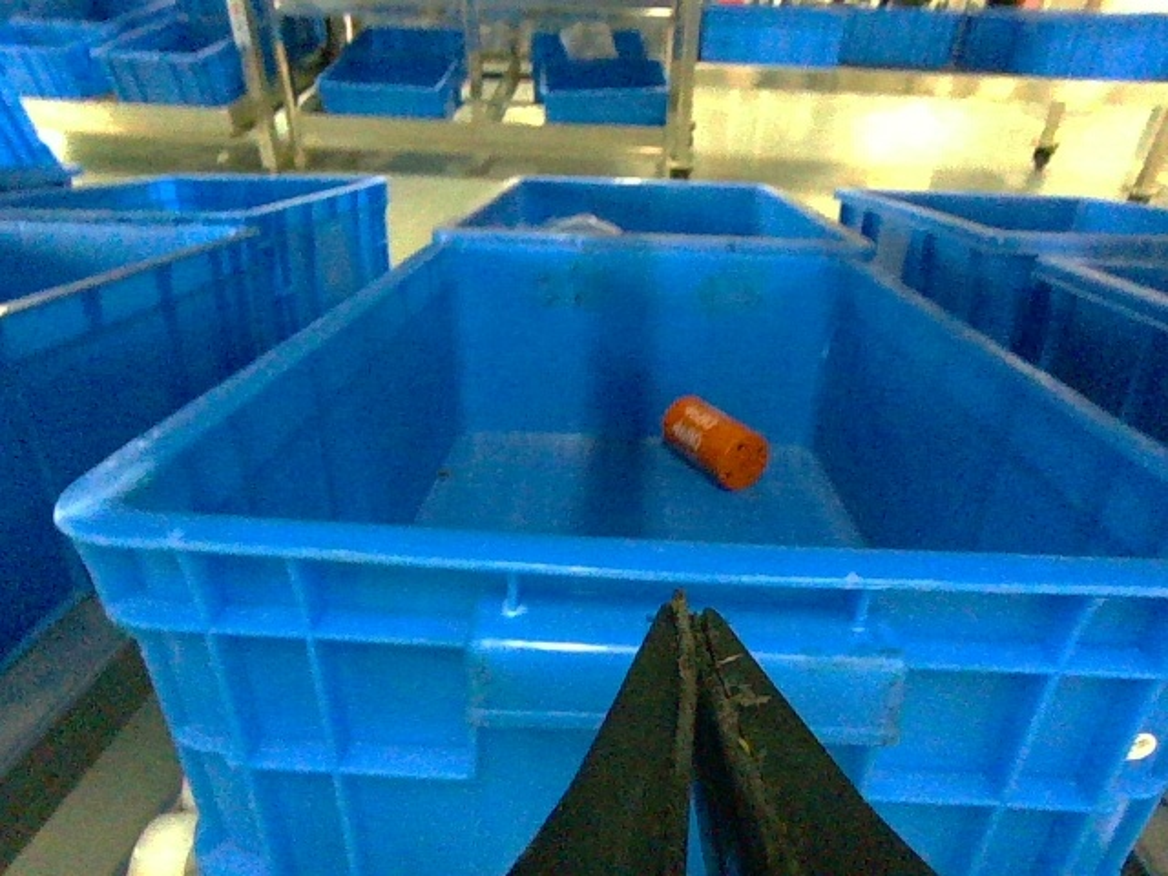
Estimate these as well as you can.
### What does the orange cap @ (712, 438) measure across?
roughly 1.6 inches

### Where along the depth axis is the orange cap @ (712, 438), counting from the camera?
roughly 20.9 inches

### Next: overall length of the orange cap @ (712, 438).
roughly 3.4 inches

